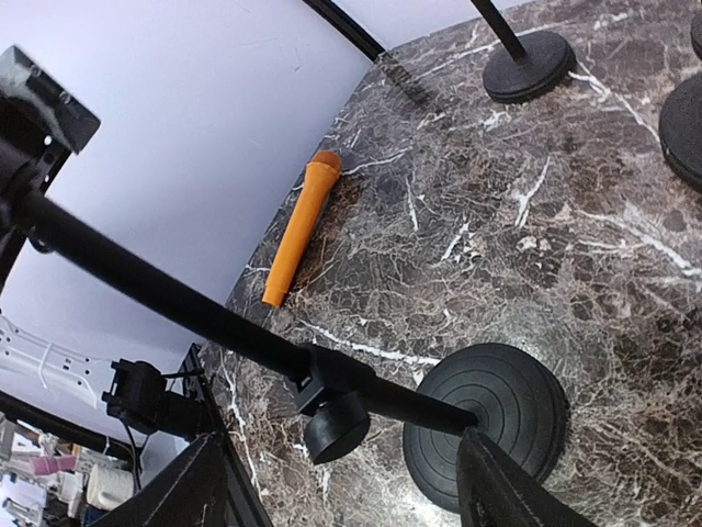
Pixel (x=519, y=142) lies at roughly 0.304 m from the camera.
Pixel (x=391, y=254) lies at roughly 0.371 m from the camera.
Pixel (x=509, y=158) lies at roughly 0.305 m from the camera.
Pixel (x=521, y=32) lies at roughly 0.371 m from the camera.
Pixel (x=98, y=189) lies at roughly 0.546 m from the camera.
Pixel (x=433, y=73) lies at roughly 0.485 m from the camera.
